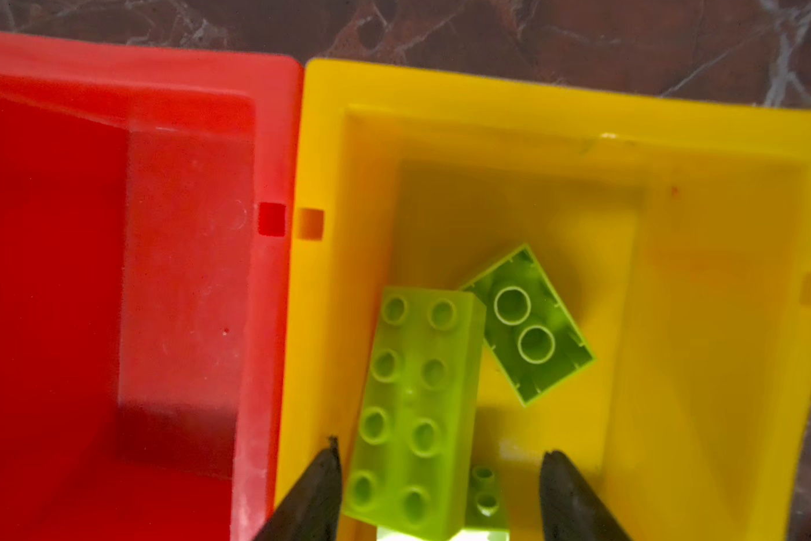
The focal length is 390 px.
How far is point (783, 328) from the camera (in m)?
0.085
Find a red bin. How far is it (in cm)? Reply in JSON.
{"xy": [96, 170], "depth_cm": 15.8}
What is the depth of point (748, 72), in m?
0.152
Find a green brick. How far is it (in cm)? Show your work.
Position in the image: (412, 448)
Opposite edges: (363, 403), (473, 421)
Apparent size = √((473 - 363)² + (421 - 403)²) = 111 px
Actual size ≈ 3.3 cm
Distance = focal length × actual size / apparent size = 390 × 3.3 / 111 = 11.6 cm
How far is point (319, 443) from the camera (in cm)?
9.7
